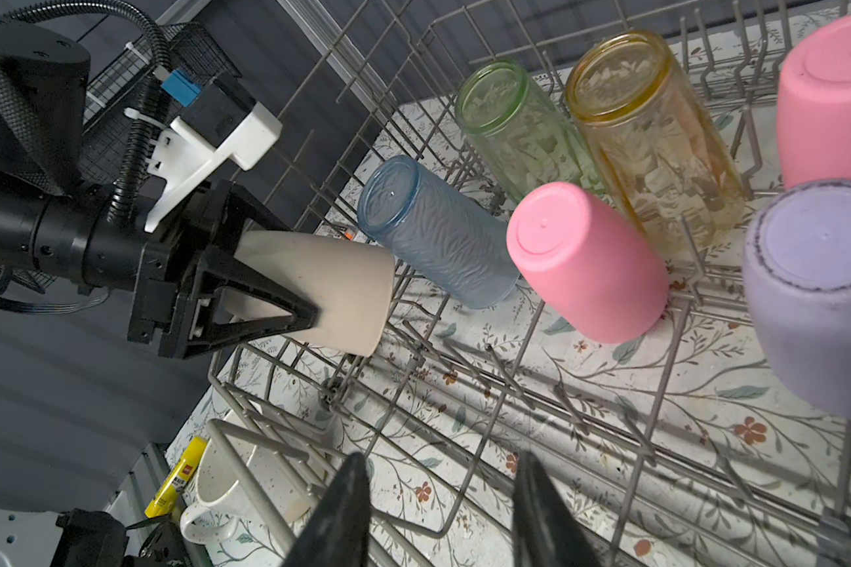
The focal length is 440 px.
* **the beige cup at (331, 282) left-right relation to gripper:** Left
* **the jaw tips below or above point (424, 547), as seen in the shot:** Above
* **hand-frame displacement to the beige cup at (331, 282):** Left by 7.0 cm, down by 7.9 cm, forward by 18.6 cm
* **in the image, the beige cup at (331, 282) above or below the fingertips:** Above
